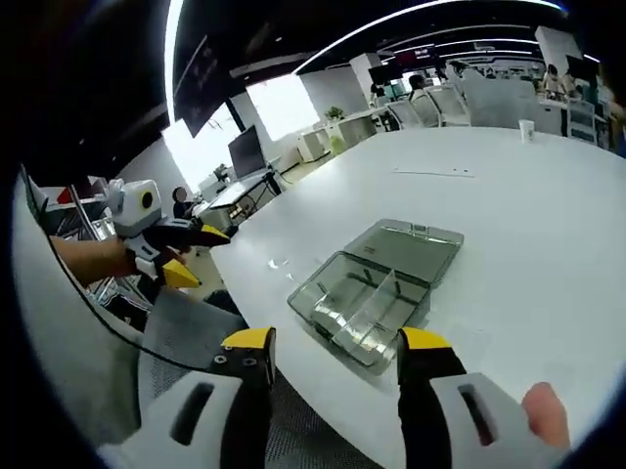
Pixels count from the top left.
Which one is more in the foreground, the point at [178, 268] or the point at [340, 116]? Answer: The point at [178, 268].
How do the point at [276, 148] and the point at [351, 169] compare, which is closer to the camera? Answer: The point at [351, 169].
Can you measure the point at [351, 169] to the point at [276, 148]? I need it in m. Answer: 4.443 metres.
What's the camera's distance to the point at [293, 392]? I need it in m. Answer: 0.214 metres.
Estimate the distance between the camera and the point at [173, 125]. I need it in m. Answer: 2.856 metres.
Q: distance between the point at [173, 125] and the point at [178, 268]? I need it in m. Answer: 4.690 metres.
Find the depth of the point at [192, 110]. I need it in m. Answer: 0.773 metres.
